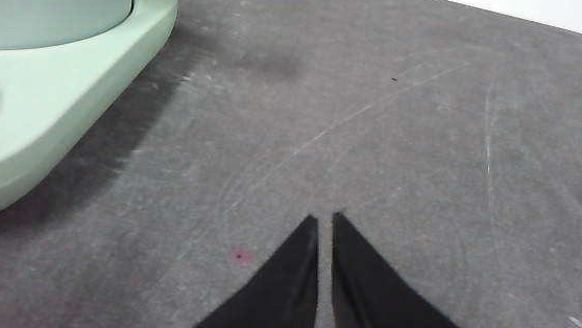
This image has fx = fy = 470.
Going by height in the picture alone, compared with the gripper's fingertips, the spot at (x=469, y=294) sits lower.
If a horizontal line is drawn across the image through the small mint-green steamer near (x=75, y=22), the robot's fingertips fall below it.
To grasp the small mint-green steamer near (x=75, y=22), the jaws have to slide left.
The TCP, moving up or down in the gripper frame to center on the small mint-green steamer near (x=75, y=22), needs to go 25 mm up.
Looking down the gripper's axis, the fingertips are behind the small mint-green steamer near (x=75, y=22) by 170 mm.
